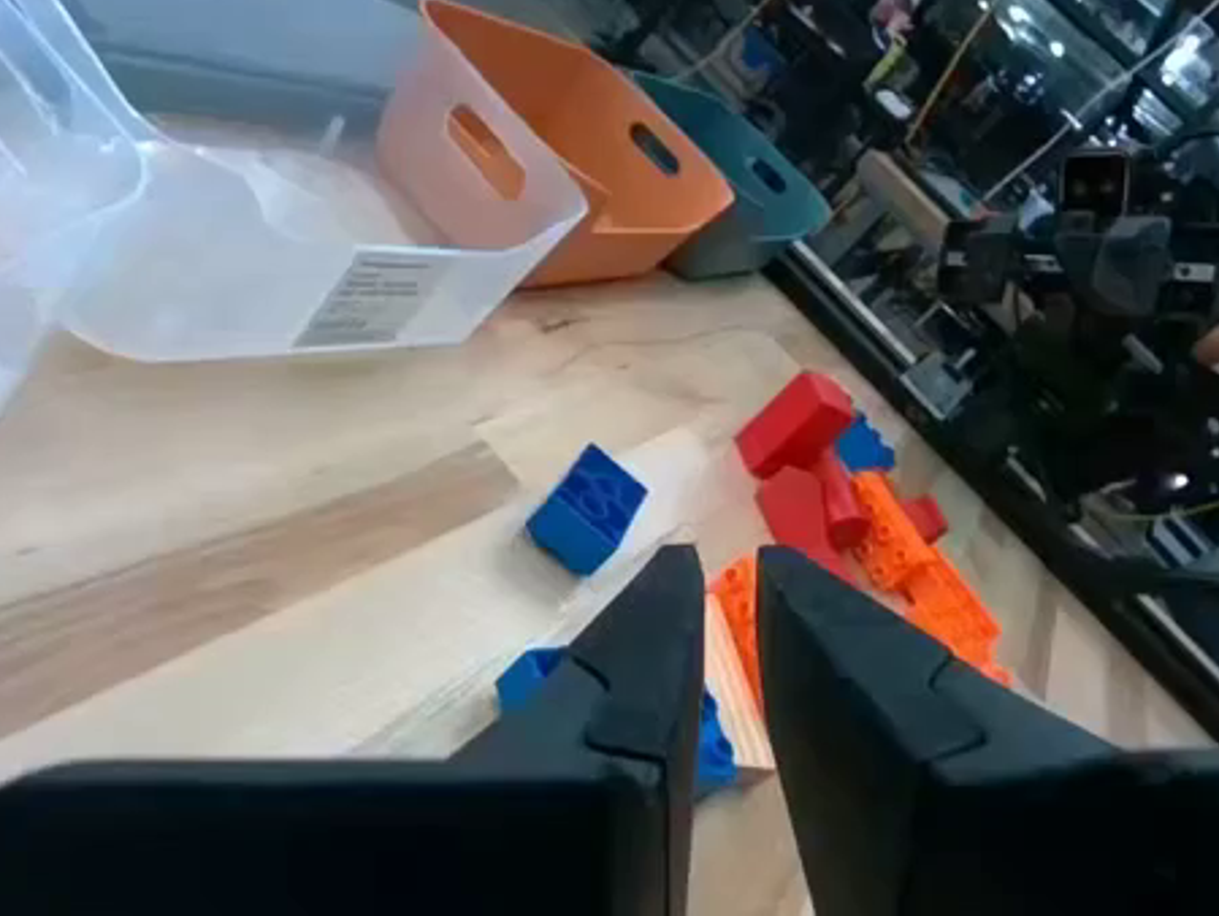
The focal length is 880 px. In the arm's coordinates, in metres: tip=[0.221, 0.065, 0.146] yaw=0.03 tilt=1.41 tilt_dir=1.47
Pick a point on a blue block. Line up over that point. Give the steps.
Blue block: pixel (583, 518)
Spot straight below the gripper: below the image
Error right in the image ≈ 0.049 m
Error up in the image ≈ 0.179 m
Image right, in the arm's axes = (cos(yaw), sin(yaw)) = (cos(0.03), sin(0.03)) = (1.000, 0.030)
Image up, in the arm's axes = (-sin(yaw), cos(yaw)) = (-0.030, 1.000)
Move = error right * image right + error up * image up = 0.049 * (1.000, 0.030) + 0.179 * (-0.030, 1.000) = (0.044, 0.180) m
New position = tip + move = (0.221, 0.065) + (0.044, 0.180) = (0.265, 0.245) m
Distance to move = sqrt(0.044^2 + 0.180^2) = 0.185 m
Already lined up (within 0.02 m)? 0.185 >= 0.02, so no
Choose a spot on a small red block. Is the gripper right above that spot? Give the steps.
Small red block: pixel (805, 415)
Spot straight below the gripper: below the image
Error right in the image ≈ 0.164 m
Error up in the image ≈ 0.330 m
Image right, in the arm's axes = (cos(yaw), sin(yaw)) = (cos(0.03), sin(0.03)) = (1.000, 0.030)
Image up, in the arm's axes = (-sin(yaw), cos(yaw)) = (-0.030, 1.000)
Move = error right * image right + error up * image up = 0.164 * (1.000, 0.030) + 0.330 * (-0.030, 1.000) = (0.154, 0.335) m
New position = tip + move = (0.221, 0.065) + (0.154, 0.335) = (0.375, 0.400) m
Distance to move = sqrt(0.154^2 + 0.335^2) = 0.369 m
Lined up (within 0.02 m)? 0.369 >= 0.02, so no
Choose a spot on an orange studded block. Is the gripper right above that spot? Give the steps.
Orange studded block: pixel (732, 586)
Spot straight below the gripper: below the image
Error right in the image ≈ 0.123 m
Error up in the image ≈ 0.190 m
Image right, in the arm's axes = (cos(yaw), sin(yaw)) = (cos(0.03), sin(0.03)) = (1.000, 0.030)
Image up, in the arm's axes = (-sin(yaw), cos(yaw)) = (-0.030, 1.000)
Move = error right * image right + error up * image up = 0.123 * (1.000, 0.030) + 0.190 * (-0.030, 1.000) = (0.117, 0.194) m
New position = tip + move = (0.221, 0.065) + (0.117, 0.194) = (0.338, 0.259) m
Distance to move = sqrt(0.117^2 + 0.194^2) = 0.227 m
Lined up (within 0.02 m)? 0.227 >= 0.02, so no
